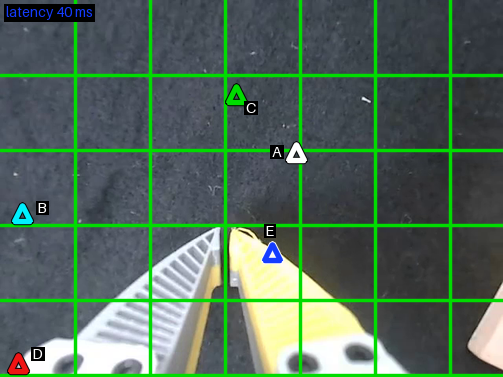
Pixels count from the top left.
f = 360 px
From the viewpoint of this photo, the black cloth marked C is 142 millimeters away.
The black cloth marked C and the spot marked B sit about 104 millimeters from each other.
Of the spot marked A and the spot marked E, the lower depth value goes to the spot marked E.
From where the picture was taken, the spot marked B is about 153 millimeters away.
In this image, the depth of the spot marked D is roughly 162 millimeters.
